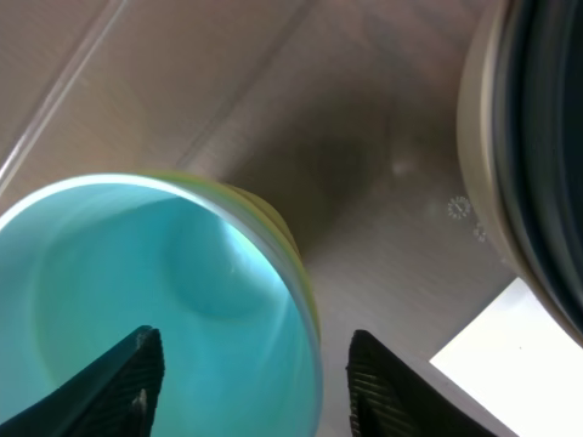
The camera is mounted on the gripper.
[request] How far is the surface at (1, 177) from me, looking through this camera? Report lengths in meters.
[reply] 0.18 meters
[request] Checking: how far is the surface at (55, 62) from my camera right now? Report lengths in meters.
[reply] 0.17 meters
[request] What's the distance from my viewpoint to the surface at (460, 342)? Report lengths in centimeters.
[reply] 18 centimeters
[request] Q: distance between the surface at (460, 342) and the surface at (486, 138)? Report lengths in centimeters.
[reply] 12 centimeters
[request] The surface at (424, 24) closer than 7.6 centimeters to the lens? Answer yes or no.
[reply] no
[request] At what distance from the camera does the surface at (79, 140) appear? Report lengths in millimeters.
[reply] 179 millimeters
